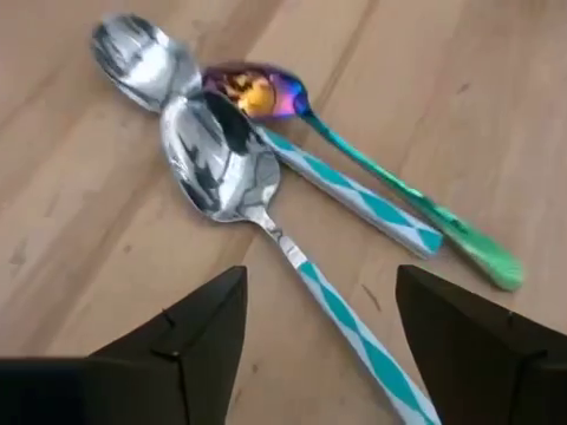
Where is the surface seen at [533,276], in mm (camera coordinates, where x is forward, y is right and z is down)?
(173, 114, 30)

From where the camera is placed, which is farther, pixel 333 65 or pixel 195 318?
pixel 333 65

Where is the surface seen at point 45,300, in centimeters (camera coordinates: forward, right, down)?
(14.1, -8.9, 3.3)

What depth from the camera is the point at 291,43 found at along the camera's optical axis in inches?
7.97

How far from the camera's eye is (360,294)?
15.9 cm

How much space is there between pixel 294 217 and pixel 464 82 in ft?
0.420

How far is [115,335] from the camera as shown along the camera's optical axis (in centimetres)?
14.0

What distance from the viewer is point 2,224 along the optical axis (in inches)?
5.86

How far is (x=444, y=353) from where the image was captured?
0.080 m

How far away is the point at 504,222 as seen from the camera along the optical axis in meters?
0.181

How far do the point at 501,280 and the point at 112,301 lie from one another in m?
0.161

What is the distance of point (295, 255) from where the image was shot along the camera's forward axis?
6.16 inches

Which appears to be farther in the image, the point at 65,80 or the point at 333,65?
the point at 333,65

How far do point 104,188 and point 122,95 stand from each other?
0.048m

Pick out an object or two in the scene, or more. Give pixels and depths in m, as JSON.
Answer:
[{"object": "green handle", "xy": [448, 230], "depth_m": 0.168}]

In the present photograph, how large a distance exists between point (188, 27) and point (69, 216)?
11.3 centimetres

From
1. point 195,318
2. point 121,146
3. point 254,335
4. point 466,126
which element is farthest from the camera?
point 466,126

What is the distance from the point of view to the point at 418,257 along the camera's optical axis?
16.9 cm
